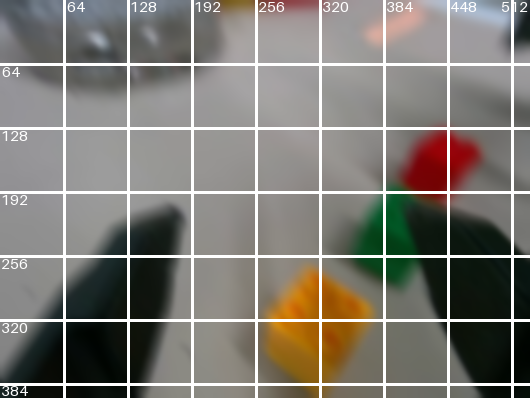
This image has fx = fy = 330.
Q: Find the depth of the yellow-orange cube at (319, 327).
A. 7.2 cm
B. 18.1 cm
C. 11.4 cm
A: C. 11.4 cm
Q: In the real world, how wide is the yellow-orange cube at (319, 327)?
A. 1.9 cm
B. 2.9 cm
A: B. 2.9 cm
